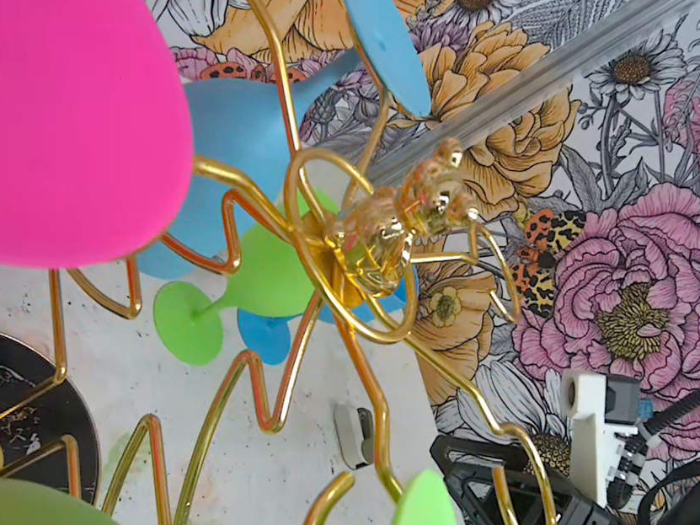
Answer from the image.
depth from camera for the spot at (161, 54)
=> 0.119 m
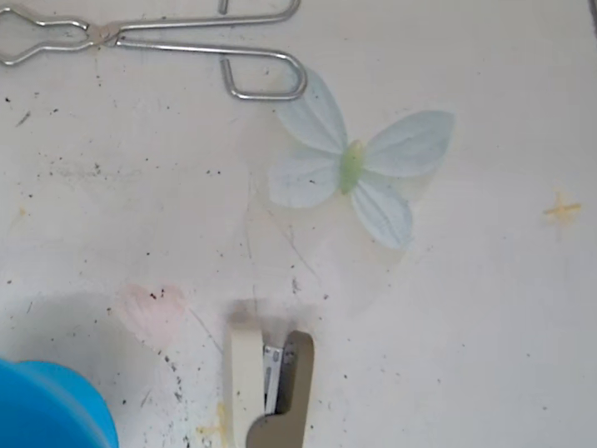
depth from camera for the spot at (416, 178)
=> 0.353 m
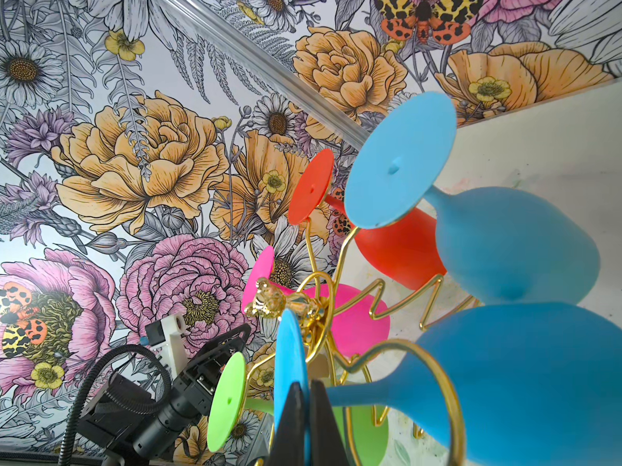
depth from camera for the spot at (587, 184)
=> 0.331 m
